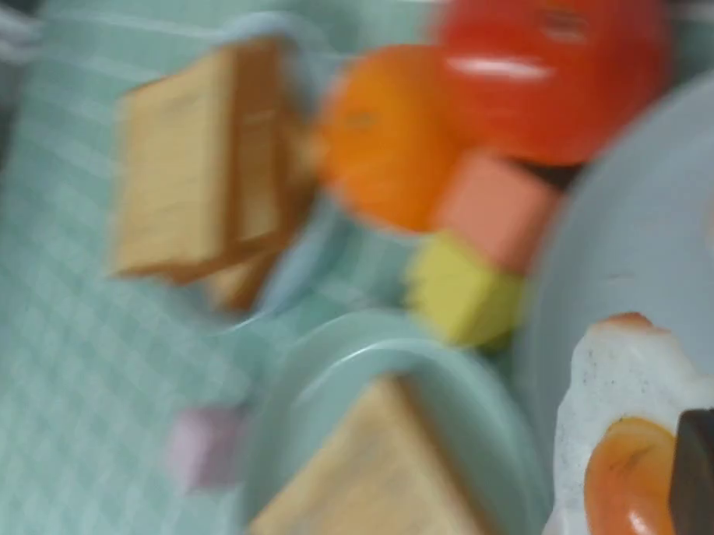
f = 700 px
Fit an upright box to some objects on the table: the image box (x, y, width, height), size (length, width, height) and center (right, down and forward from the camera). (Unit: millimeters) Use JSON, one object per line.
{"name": "yellow block", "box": [406, 231, 118, 116], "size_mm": [41, 36, 38], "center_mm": [49, 11, 286]}

